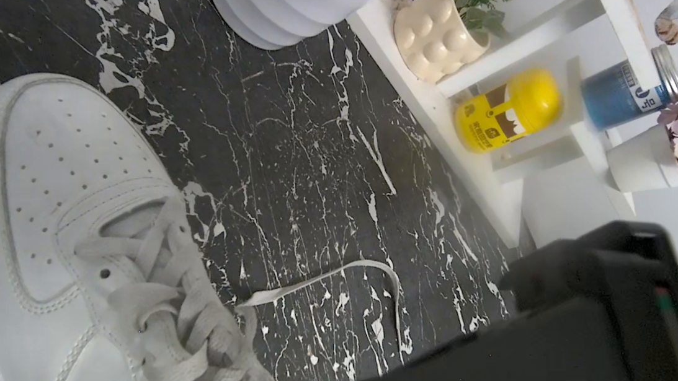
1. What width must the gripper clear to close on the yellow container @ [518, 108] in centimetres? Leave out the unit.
6.6
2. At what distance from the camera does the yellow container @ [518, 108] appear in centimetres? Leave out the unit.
50.6
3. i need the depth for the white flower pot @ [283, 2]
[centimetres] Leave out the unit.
30.2
